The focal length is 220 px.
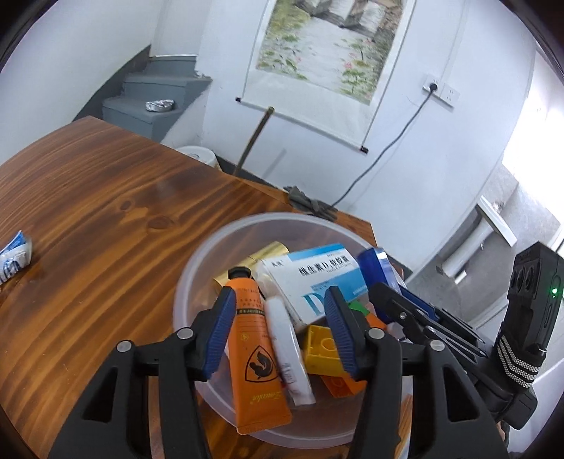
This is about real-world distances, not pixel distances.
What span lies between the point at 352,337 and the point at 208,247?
142mm

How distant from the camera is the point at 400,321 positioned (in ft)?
0.416

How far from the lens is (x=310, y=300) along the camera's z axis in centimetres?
15.8

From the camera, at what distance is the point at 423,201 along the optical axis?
90.1 centimetres

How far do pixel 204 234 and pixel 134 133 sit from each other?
366 millimetres

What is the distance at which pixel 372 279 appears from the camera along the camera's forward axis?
7.16 inches

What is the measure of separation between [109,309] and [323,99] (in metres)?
1.094

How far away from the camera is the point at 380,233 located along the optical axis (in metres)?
1.120

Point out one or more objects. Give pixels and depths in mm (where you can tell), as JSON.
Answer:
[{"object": "crumpled blue-and-white packet", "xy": [14, 254]}, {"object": "orange hand-cream tube", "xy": [252, 353], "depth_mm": 113}, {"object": "yellow building block", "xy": [323, 350], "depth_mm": 123}, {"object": "white tube", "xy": [287, 346], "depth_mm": 123}, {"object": "clear plastic bowl", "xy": [212, 247]}]

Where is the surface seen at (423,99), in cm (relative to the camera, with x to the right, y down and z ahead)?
(63.6, -59.9, 64.6)

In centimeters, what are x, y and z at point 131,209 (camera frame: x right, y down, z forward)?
(-18.5, -3.3, 22.5)

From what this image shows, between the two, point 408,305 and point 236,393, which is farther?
point 408,305

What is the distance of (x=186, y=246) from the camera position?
0.213 meters

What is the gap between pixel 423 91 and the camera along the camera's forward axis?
0.628 metres

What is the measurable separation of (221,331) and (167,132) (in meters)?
1.359

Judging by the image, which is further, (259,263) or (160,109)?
(160,109)

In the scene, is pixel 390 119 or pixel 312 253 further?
pixel 390 119

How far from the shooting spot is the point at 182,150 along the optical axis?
1.206 metres
